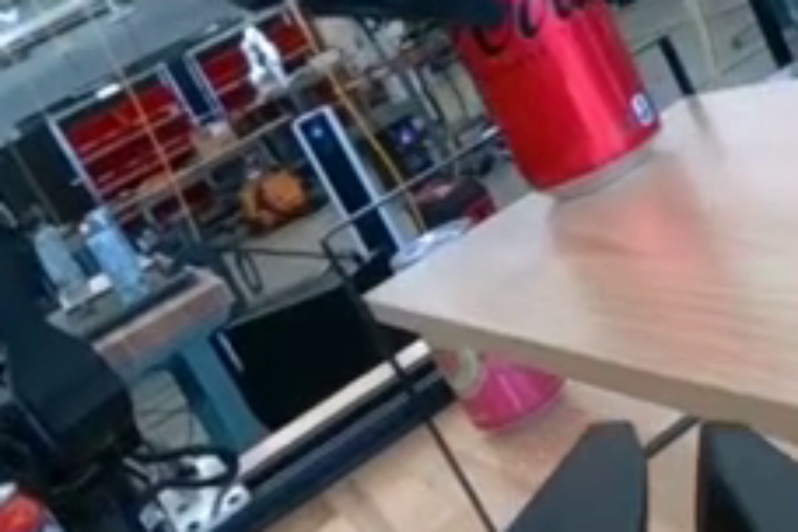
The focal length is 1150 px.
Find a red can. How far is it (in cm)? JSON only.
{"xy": [561, 50], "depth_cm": 47.3}
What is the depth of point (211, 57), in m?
4.177
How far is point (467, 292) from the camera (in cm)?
41.9
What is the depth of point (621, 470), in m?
0.091
